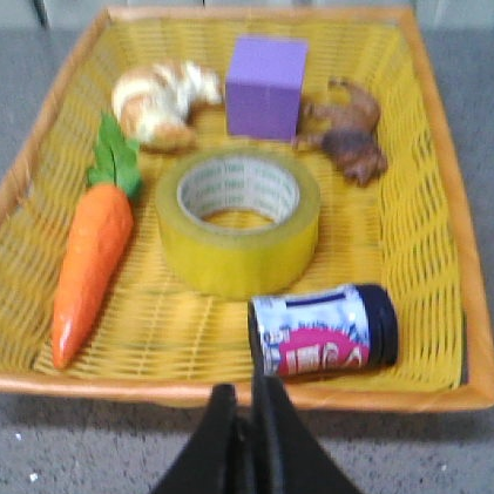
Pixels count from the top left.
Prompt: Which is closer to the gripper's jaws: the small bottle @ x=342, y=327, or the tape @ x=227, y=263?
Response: small bottle

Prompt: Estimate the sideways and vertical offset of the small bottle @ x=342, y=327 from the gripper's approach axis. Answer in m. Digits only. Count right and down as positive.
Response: 0.052, 0.069

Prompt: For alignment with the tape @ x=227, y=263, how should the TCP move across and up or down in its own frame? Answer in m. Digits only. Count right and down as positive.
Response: -0.012, 0.052

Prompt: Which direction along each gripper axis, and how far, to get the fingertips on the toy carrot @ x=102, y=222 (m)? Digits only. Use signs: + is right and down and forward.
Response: -0.097, 0.037, 0.279

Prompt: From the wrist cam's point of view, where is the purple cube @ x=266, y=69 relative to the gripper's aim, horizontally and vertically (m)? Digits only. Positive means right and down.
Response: 0.017, -0.057

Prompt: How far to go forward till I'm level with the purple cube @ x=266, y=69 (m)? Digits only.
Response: 0.388

